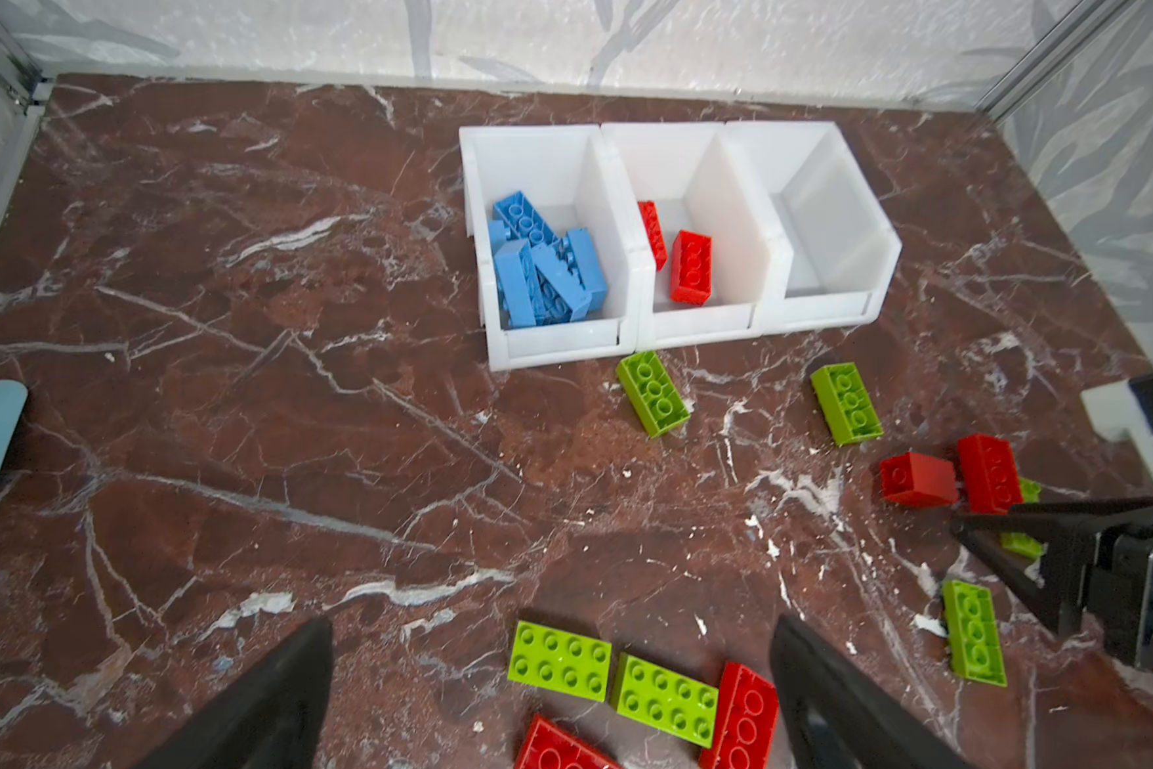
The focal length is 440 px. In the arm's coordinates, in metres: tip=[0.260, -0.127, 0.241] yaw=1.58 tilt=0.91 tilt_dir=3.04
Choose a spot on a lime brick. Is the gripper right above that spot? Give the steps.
Lime brick: at (560, 660)
Spot straight below the gripper: (498, 623)
Error right in the picture: about 0.039 m
Error up in the picture: about -0.020 m
Picture right, in the arm's axes = (cos(yaw), sin(yaw)) = (cos(1.58), sin(1.58)) = (-0.009, 1.000)
Picture up, in the arm's axes = (-sin(yaw), cos(yaw)) = (-1.000, -0.009)
Move = error right * picture right + error up * picture up = 0.039 * (-0.009, 1.000) + (-0.020) * (-1.000, -0.009) = (0.020, 0.039) m
Target = tip + move = (0.260, -0.127) + (0.020, 0.039) = (0.280, -0.088) m
Length of the move = sqrt(0.020^2 + 0.039^2) = 0.044 m
Lined up (within 0.02 m)? 0.044 >= 0.02, so no
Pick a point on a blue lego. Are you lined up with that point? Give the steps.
Blue lego: at (511, 283)
Spot straight below the gripper: (498, 623)
Error right in the picture: about -0.001 m
Error up in the picture: about 0.220 m
Picture right, in the arm's axes = (cos(yaw), sin(yaw)) = (cos(1.58), sin(1.58)) = (-0.009, 1.000)
Picture up, in the arm's axes = (-sin(yaw), cos(yaw)) = (-1.000, -0.009)
Move = error right * picture right + error up * picture up = -0.001 * (-0.009, 1.000) + 0.220 * (-1.000, -0.009) = (-0.220, -0.003) m
Target = tip + move = (0.260, -0.127) + (-0.220, -0.003) = (0.040, -0.130) m
Length of the move = sqrt((-0.220)^2 + (-0.003)^2) = 0.220 m
Lined up (within 0.02 m)? 0.220 >= 0.02, so no
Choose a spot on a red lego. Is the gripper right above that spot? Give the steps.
Red lego: at (734, 762)
Spot straight below the gripper: (498, 623)
Error right in the picture: about 0.150 m
Error up in the picture: about -0.075 m
Picture right, in the arm's axes = (cos(yaw), sin(yaw)) = (cos(1.58), sin(1.58)) = (-0.009, 1.000)
Picture up, in the arm's axes = (-sin(yaw), cos(yaw)) = (-1.000, -0.009)
Move = error right * picture right + error up * picture up = 0.150 * (-0.009, 1.000) + (-0.075) * (-1.000, -0.009) = (0.074, 0.151) m
Target = tip + move = (0.260, -0.127) + (0.074, 0.151) = (0.334, 0.024) m
Length of the move = sqrt(0.074^2 + 0.151^2) = 0.168 m
Lined up (within 0.02 m)? 0.168 >= 0.02, so no
